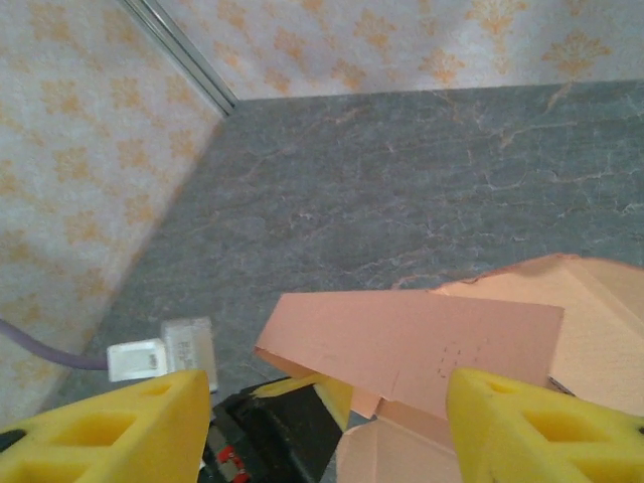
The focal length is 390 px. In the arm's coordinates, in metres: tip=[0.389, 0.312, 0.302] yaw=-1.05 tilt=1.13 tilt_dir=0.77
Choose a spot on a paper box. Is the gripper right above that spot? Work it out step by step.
Paper box: pixel (394, 344)
Going straight down, the gripper lands at: (498, 472)
Offset right in the image: about -0.001 m
Offset up in the image: about 0.029 m
Image right, in the arm's axes = (cos(yaw), sin(yaw)) = (cos(-1.05), sin(-1.05)) = (0.498, -0.867)
Image up, in the arm's axes = (-sin(yaw), cos(yaw)) = (0.867, 0.498)
Move = offset right * image right + offset up * image up = -0.001 * (0.498, -0.867) + 0.029 * (0.867, 0.498) = (0.025, 0.015) m
New position = tip + move = (0.389, 0.312) + (0.025, 0.015) = (0.414, 0.327) m
Length of the move = sqrt(0.025^2 + 0.015^2) = 0.029 m
Lined up (within 0.02 m)? 0.029 >= 0.02, so no
